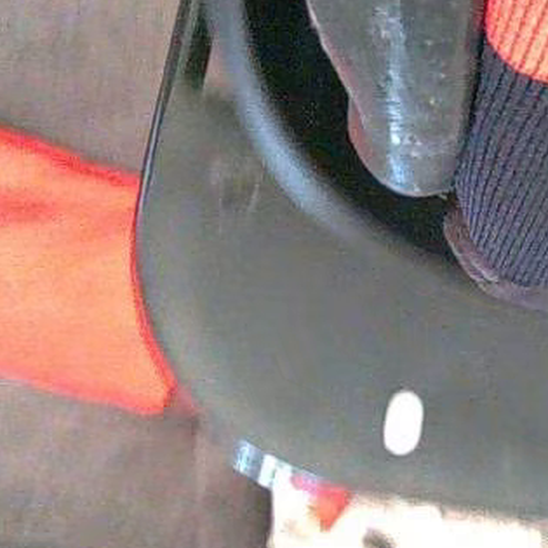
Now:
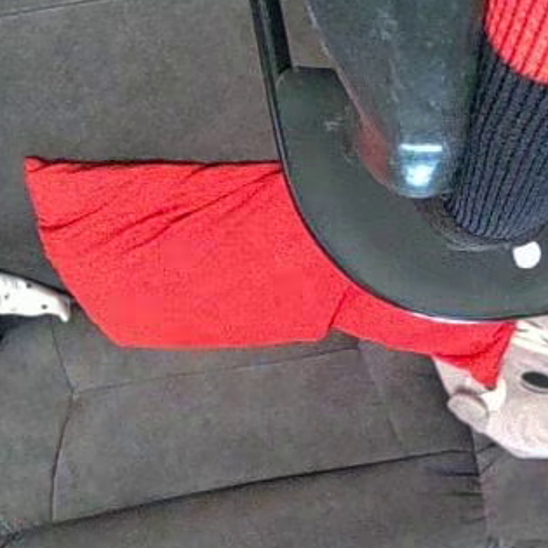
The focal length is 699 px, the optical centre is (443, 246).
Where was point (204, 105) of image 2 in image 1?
[109, 97]
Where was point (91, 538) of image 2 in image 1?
out of view
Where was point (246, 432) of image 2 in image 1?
[16, 490]
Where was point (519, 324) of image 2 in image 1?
hidden
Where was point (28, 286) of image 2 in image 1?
out of view
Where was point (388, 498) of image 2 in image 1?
out of view
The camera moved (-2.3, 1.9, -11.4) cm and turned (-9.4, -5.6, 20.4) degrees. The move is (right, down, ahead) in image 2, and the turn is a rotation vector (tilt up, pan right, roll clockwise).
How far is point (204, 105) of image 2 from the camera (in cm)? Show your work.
Match in image 1: (109, 97)
Lens distortion: small
With the camera's turn undone = (109, 97) rotated by (9.4, 5.6, -20.4) degrees = (128, 99)
Parallax in x = 128 − 204 = -76 px
Pixels from centre = 128 − 443 = -315 px
Depth = (focal length × move right − pixels from centre × move ahead) / parallax = (699 × (-2.3) − (-315) × (-11.4)) / (-76) = (-1607.7 − 3591) / (-76) = -5198.7 / (-76) = 68.4 cm
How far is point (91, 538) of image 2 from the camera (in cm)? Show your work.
Match in image 1: out of view, so can't triangulate
Depth by eye ≈ 98.5 cm
